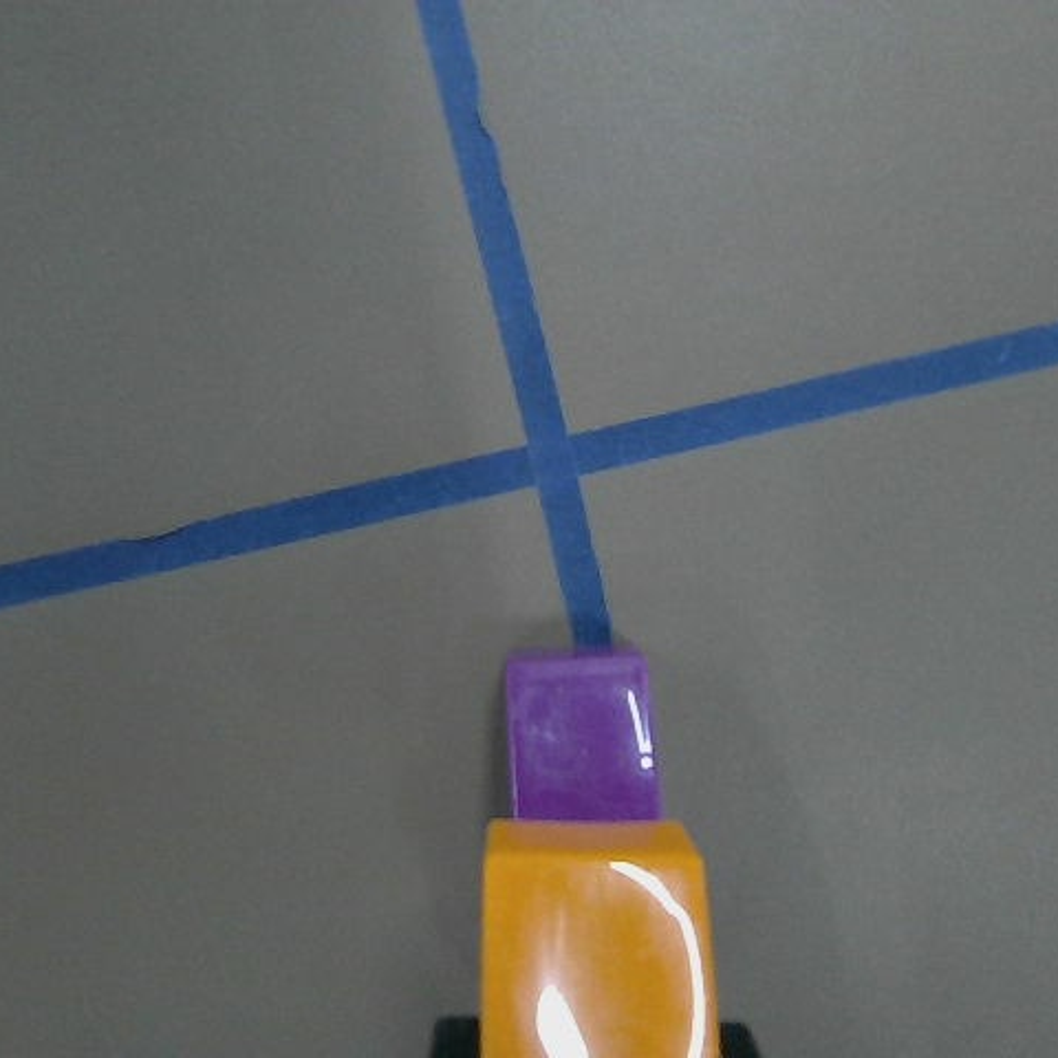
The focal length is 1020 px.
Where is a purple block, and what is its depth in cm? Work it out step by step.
Position in the image: (578, 706)
Endpoints: (509, 742), (652, 732)
Apparent size = √((652 − 509)² + (742 − 732)²) = 143 px
Real size ≈ 3.0 cm
Distance from the camera = focal length × real size ÷ apparent size = 1020 × 3.0 ÷ 143 = 21.4 cm
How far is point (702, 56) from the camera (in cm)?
24.2
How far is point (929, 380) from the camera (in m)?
0.24
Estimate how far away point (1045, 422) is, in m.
0.24
